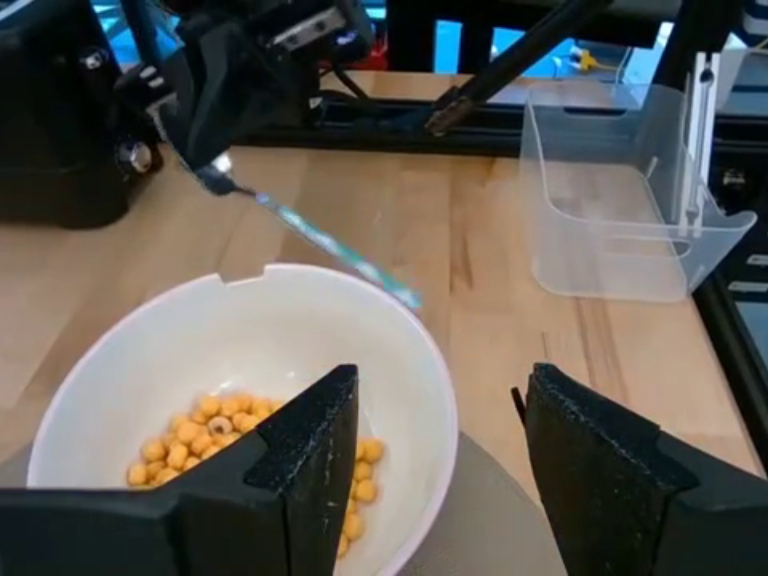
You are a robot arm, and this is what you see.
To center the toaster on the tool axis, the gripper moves 0.300m to the left and 0.031m up.
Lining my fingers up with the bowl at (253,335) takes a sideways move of 0.090m to the left.
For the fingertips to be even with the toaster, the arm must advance 0.308m.
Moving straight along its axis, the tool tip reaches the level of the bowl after 0.178m.
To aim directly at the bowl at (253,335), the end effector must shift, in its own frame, down.
